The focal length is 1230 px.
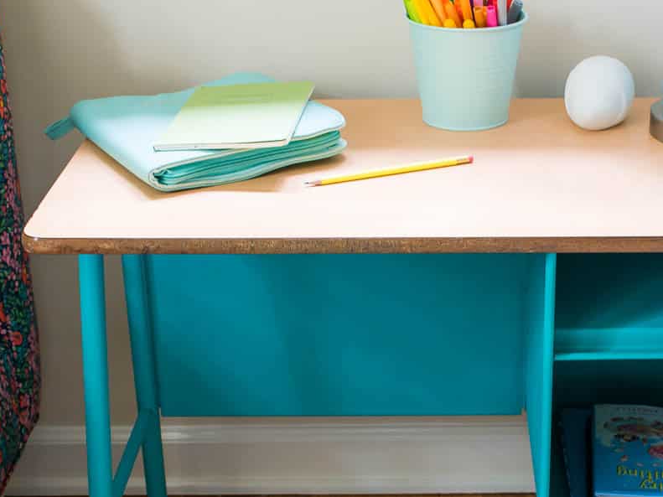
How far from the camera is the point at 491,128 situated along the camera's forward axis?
59.2 inches

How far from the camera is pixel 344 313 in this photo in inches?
66.3

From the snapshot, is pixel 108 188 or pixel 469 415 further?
pixel 469 415

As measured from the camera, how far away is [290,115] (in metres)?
1.41

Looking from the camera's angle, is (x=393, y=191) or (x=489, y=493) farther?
(x=489, y=493)

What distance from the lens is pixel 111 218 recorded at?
1274mm

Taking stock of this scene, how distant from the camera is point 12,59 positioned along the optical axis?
1711mm

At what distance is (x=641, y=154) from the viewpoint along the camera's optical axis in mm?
1406

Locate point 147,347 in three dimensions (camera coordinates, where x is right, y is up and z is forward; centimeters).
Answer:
(-25, -14, 170)

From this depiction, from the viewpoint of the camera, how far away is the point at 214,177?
4.41 feet

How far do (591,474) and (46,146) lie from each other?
34.2 inches

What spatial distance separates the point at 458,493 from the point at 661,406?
365mm

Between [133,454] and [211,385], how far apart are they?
0.47 feet

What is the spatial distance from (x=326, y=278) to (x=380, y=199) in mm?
391

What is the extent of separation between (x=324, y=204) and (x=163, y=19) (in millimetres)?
520

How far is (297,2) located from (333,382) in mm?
522

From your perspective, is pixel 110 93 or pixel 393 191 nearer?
pixel 393 191

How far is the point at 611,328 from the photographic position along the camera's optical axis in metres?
1.29

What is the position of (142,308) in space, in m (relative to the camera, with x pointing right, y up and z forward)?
(-0.25, -0.08, 1.67)

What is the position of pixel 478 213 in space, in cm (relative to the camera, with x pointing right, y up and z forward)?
(15, 4, 125)

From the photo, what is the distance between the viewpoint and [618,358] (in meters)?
1.30
